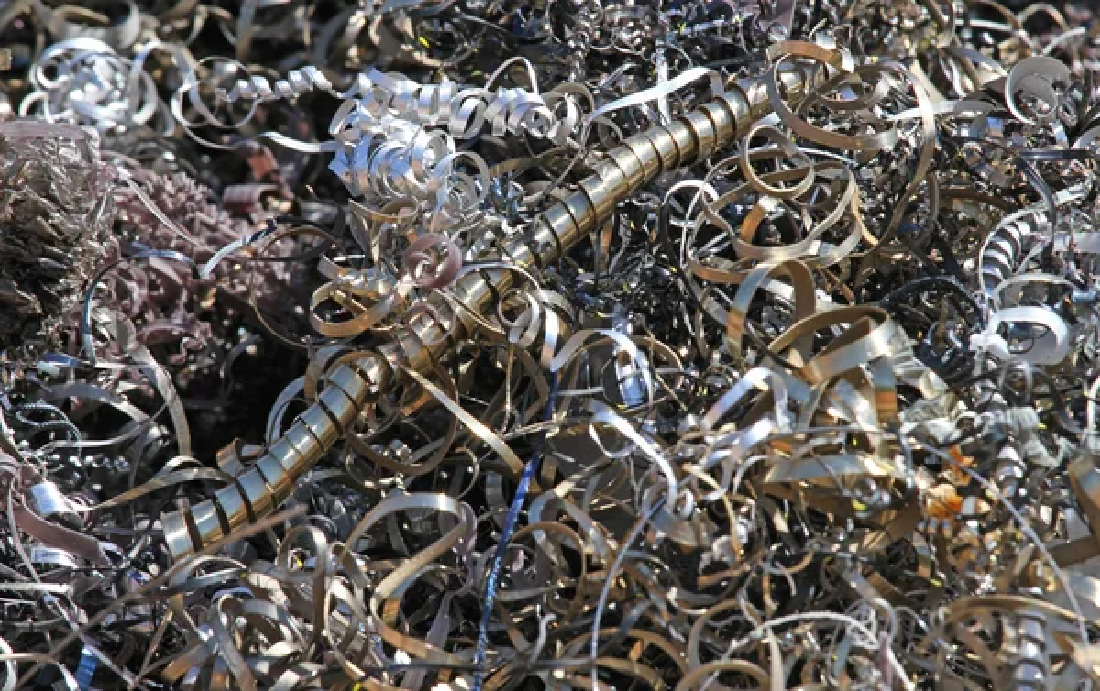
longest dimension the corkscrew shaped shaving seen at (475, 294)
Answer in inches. Approx. 9.4 in.
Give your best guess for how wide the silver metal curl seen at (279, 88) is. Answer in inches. Approx. 0.3 in.
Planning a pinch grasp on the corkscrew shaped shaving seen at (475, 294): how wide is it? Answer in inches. Approx. 0.5 in.
